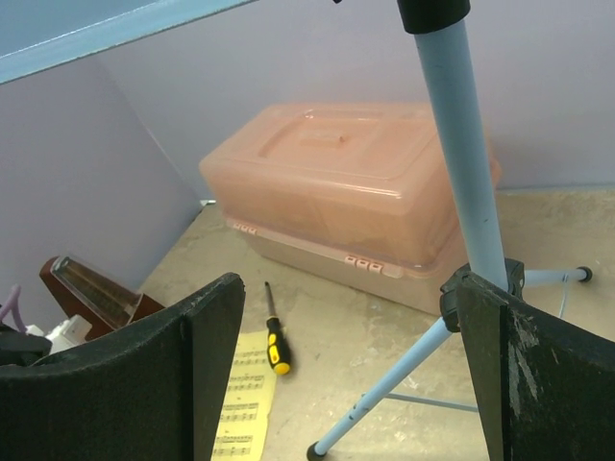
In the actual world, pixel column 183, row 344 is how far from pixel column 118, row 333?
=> 0.5 in
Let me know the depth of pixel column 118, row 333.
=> 3.8 in
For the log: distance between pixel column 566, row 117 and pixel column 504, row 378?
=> 23.1 in
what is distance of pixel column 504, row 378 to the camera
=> 3.9 in
